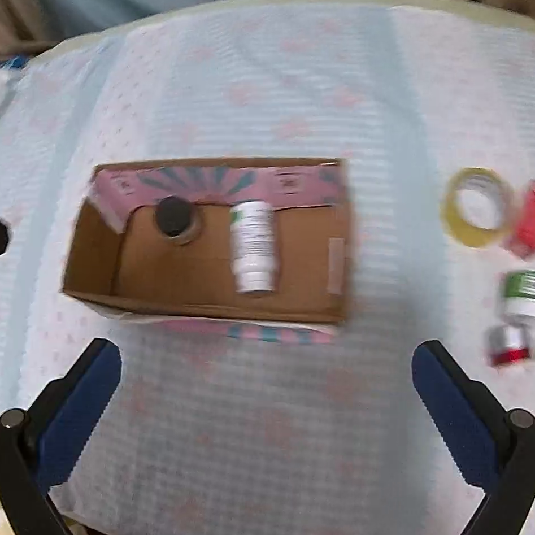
- Poking the black-capped jar at (175, 216) so it moves away from the image's vertical centre line: left or right side?
[A] right
[B] left
- [A]
- A point one quarter of the way from the white bottle at (255, 249) toward the yellow tape roll lies on which side of the white bottle at (255, 249), left or right?
[A] left
[B] right
- [B]
- Is the x-value of the black-capped jar at (175, 216) larger than that of the green-and-white jar at (530, 297) in the image?
[A] no
[B] yes
- [A]
